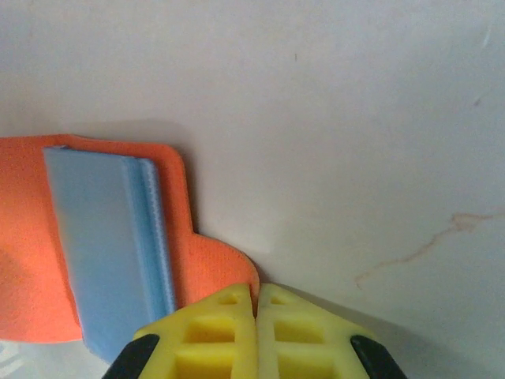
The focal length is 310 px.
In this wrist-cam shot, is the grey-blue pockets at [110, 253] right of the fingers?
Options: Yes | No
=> No
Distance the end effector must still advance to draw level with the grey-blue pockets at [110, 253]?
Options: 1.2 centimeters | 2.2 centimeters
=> 2.2 centimeters
